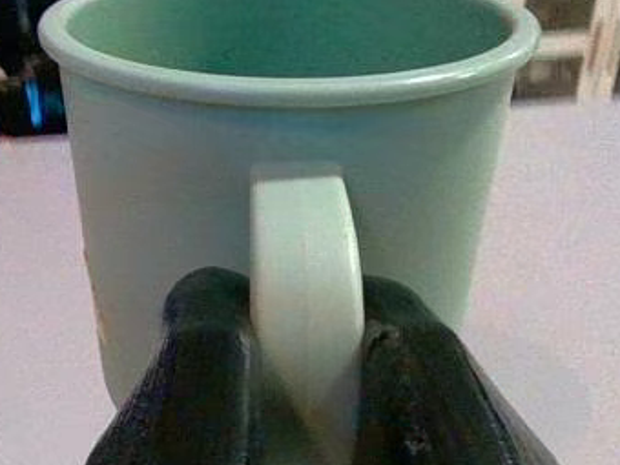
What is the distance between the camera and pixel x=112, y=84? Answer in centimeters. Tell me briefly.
Pixel x=112, y=84 is at a depth of 10.1 cm.

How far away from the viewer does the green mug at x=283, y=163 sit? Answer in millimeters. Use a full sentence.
The camera sees the green mug at x=283, y=163 at a depth of 98 mm.

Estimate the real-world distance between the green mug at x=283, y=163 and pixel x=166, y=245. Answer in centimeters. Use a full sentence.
The distance of the green mug at x=283, y=163 from pixel x=166, y=245 is about 2.7 cm.

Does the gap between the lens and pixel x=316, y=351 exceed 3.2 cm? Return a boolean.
True

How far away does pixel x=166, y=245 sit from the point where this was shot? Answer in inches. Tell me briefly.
The distance from the camera to pixel x=166, y=245 is 4.5 in.

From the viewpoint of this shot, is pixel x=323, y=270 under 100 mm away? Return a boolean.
True

